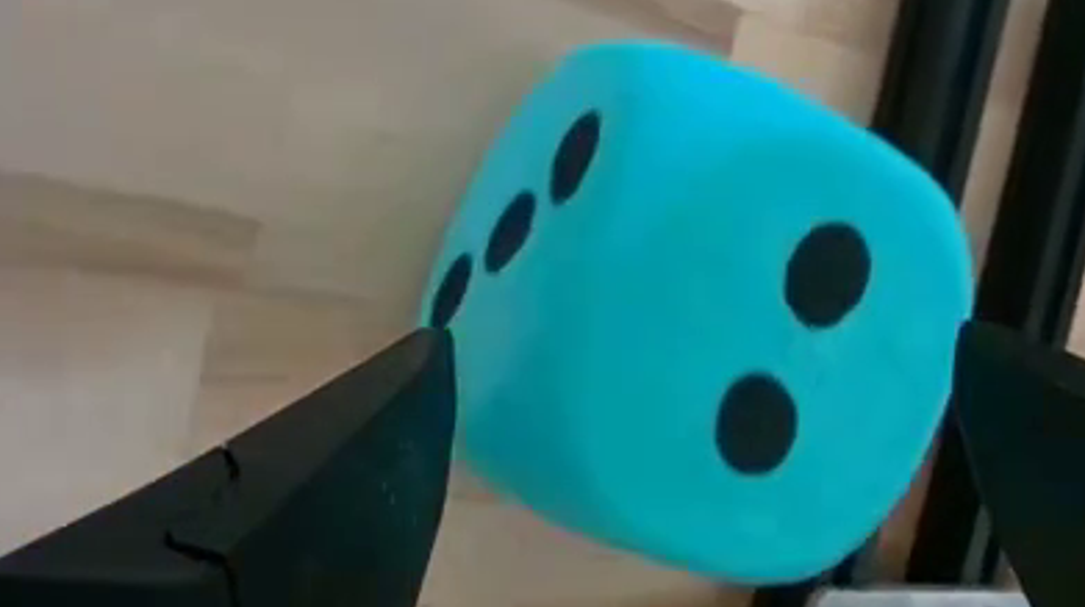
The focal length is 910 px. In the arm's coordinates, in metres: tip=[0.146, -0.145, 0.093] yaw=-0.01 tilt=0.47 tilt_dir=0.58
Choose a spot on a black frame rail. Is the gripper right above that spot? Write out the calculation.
Black frame rail: pixel (958, 6)
Spot straight below the gripper: (618, 317)
Offset right in the picture: about 0.122 m
Offset up in the picture: about 0.062 m
Picture right, in the arm's axes = (cos(yaw), sin(yaw)) = (cos(-0.01), sin(-0.01)) = (1.000, -0.010)
Picture up, in the arm's axes = (-sin(yaw), cos(yaw)) = (0.010, 1.000)
Move = offset right * picture right + offset up * picture up = 0.122 * (1.000, -0.010) + 0.062 * (0.010, 1.000) = (0.123, 0.061) m
New position = tip + move = (0.146, -0.145) + (0.123, 0.061) = (0.269, -0.084) m
Length of the move = sqrt(0.123^2 + 0.061^2) = 0.137 m
Lined up (within 0.02 m)? 0.137 >= 0.02, so no
